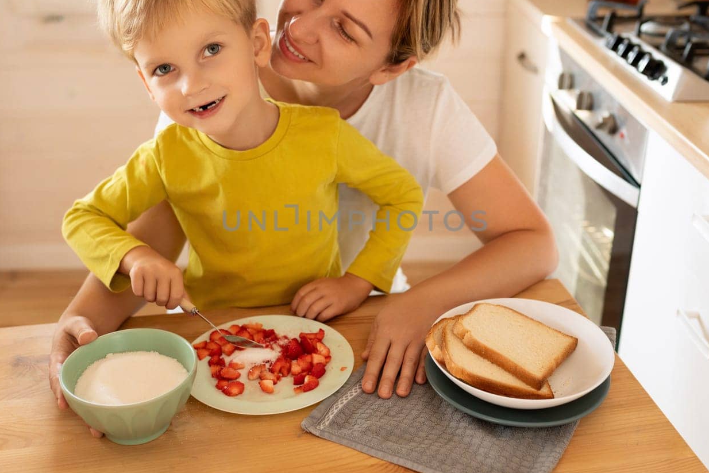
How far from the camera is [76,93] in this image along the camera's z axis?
2.76m

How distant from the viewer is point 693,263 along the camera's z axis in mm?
1464

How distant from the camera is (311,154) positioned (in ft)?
3.99

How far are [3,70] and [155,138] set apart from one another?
1775mm

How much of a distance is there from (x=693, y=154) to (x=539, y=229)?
0.30m

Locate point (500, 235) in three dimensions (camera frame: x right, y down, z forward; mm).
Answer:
(251, -2, 1374)

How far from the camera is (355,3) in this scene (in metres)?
1.29

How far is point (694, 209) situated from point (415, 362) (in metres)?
0.72

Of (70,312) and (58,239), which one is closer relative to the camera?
(70,312)

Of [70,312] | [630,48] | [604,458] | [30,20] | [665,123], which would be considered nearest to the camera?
[604,458]

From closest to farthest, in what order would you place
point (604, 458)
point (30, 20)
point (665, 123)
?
point (604, 458) → point (665, 123) → point (30, 20)

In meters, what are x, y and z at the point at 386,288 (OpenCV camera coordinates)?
(0.05, 0.08, 1.24)

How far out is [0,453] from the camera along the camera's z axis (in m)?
0.87

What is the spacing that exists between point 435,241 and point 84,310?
2.06m

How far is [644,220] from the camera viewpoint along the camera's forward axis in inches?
65.5

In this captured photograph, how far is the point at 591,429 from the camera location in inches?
35.1

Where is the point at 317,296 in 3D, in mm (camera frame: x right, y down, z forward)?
(-53, 86, 1138)

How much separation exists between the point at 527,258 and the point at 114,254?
2.03 feet

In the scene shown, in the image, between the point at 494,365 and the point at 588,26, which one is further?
the point at 588,26

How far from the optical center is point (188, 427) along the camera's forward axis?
2.98ft

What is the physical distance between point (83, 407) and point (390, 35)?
31.1 inches

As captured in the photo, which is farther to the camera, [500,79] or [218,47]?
[500,79]

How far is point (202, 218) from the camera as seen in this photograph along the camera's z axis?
1249 millimetres
